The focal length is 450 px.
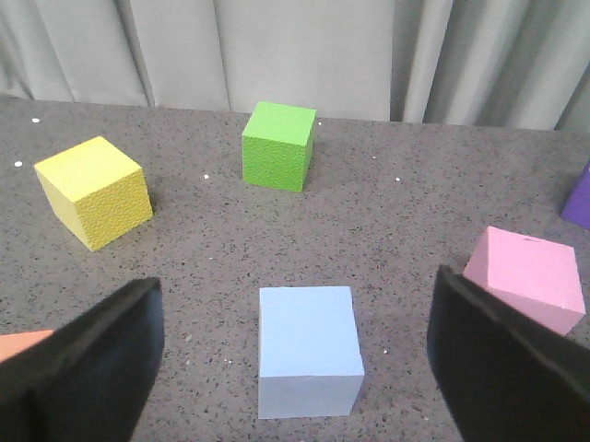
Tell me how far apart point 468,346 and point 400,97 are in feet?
1.614

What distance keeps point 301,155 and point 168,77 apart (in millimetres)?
204

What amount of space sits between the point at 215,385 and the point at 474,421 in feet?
0.820

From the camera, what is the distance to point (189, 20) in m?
0.466

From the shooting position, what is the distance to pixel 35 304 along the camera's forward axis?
1.127 ft

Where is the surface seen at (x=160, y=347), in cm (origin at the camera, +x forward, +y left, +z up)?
(10.2, 3.0, -3.3)

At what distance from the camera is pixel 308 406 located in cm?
28.3

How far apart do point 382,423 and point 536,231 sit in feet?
0.807

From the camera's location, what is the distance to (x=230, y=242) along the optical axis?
398 millimetres

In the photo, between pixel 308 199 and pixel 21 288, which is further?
pixel 308 199

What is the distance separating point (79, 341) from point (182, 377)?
26.0 centimetres

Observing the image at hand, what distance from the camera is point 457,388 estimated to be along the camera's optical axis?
9.6 centimetres

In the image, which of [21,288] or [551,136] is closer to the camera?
[21,288]

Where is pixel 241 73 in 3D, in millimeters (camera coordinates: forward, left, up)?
(527, 64, 148)

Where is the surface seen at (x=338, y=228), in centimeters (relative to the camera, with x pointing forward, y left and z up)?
(41.8, -4.0, -2.6)

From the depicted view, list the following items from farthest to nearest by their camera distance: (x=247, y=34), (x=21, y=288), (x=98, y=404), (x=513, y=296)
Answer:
(x=247, y=34), (x=21, y=288), (x=513, y=296), (x=98, y=404)

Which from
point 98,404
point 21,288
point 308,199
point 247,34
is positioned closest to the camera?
point 98,404

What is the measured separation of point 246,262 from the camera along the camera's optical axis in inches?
15.11

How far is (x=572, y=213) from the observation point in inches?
17.17

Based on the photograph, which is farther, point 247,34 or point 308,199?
point 247,34

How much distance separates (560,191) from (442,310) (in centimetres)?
44.3

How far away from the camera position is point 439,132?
54.2 cm

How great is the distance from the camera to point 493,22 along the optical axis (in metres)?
0.486
